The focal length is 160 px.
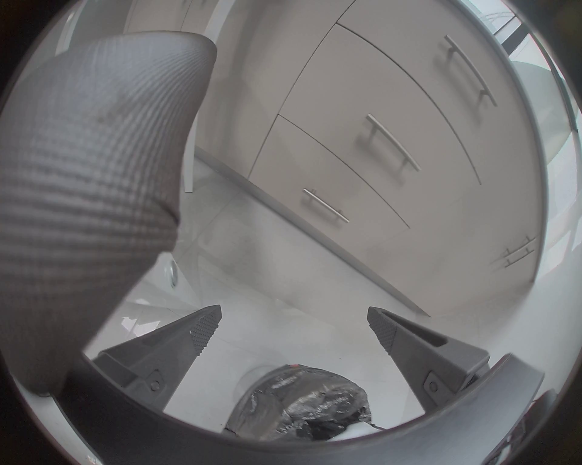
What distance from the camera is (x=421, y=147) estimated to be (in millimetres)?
235

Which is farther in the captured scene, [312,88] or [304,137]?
[304,137]

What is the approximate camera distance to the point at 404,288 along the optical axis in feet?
1.91

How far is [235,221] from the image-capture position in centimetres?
50.9

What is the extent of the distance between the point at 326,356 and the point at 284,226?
492 millimetres

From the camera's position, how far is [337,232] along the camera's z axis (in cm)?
49.4

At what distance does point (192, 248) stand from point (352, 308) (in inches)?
24.34

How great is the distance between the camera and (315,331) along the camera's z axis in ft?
1.51

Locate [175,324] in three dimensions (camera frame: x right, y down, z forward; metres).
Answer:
(-0.056, 0.045, 0.058)

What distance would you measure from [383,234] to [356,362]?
0.50m

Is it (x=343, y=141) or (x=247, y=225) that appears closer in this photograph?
(x=343, y=141)

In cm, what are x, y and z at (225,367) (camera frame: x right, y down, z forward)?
(-16.5, 34.2, 29.8)

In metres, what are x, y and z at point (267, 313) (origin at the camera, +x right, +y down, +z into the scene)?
(-0.067, 0.237, 0.421)

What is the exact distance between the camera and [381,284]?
0.71m

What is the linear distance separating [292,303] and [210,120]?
0.60m

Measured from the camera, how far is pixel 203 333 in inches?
2.83

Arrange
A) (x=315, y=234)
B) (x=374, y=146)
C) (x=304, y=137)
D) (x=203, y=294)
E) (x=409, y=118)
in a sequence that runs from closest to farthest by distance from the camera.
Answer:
(x=409, y=118) < (x=374, y=146) < (x=304, y=137) < (x=203, y=294) < (x=315, y=234)

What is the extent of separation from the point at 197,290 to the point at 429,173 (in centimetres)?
62.5

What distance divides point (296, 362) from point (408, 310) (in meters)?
0.82

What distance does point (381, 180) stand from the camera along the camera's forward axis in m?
0.32

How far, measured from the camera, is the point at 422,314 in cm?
75.4

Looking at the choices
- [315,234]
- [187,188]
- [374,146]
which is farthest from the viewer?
[315,234]

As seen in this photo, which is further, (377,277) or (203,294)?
(377,277)
